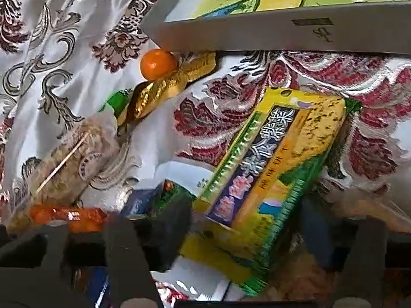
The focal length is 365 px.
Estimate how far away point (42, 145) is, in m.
0.321
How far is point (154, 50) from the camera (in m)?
0.328
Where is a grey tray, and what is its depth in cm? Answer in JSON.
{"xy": [388, 28], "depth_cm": 15.6}
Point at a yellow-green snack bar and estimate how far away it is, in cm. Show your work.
Location: (271, 169)
Edges: (216, 268), (309, 93)
Apparent size = sqrt((309 - 216)^2 + (268 - 93)^2) = 198 px
True size: about 10.0 cm
Distance = focal length * true size / apparent size = 365 * 10.0 / 198 = 18.4 cm
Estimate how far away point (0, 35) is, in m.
0.493
